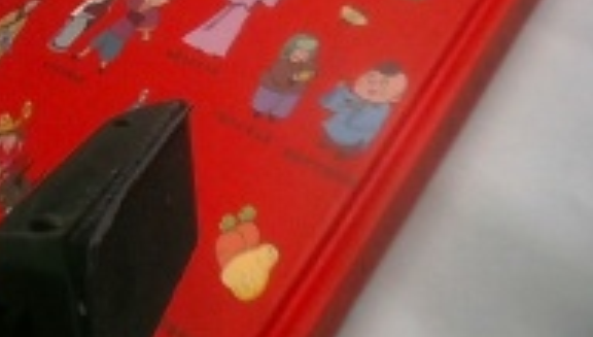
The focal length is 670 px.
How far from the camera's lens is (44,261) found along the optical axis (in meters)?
0.07

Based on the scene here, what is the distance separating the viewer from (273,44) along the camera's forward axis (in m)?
0.17

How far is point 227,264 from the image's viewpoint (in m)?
0.14

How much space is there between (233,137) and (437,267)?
5.5cm

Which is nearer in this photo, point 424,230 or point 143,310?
point 143,310

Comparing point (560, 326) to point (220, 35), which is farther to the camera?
point (220, 35)

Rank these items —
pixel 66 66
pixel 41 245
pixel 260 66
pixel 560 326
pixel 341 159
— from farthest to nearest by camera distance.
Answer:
pixel 66 66
pixel 260 66
pixel 341 159
pixel 560 326
pixel 41 245

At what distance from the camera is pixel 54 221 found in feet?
0.22

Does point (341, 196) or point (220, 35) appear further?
point (220, 35)

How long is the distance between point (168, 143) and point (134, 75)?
0.10 metres

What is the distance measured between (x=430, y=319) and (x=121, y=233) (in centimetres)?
7.4

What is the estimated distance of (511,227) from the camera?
13.2cm

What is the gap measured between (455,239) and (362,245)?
0.062 ft

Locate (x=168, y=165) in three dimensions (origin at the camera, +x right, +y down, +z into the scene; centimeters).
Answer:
(-1.6, -0.1, 8.6)

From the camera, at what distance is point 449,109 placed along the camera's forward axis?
142mm

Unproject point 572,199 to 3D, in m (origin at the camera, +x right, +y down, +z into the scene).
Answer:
(0.055, 0.006, 0.129)

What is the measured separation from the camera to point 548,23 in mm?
152

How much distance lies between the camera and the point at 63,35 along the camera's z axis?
0.20m

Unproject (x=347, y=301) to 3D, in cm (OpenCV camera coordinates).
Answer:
(1.0, 2.6, 13.5)

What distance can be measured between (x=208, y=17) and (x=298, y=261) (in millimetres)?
79

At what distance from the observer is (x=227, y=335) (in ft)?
0.44

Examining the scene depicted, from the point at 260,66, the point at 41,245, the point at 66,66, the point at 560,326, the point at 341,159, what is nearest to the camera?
the point at 41,245

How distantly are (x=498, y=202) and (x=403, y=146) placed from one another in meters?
0.02
